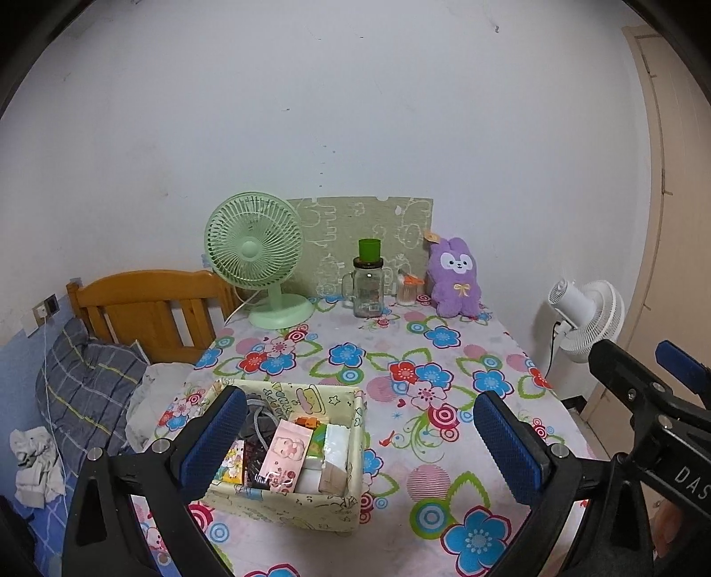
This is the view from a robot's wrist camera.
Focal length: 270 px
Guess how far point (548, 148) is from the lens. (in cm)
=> ~59.1 centimetres
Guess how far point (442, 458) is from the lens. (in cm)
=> ~32.1 centimetres
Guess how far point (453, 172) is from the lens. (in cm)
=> ~65.0 centimetres
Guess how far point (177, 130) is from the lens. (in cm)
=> ~54.5 centimetres
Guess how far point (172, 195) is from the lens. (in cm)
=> ~64.0 centimetres
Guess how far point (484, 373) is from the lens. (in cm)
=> ~47.2 centimetres
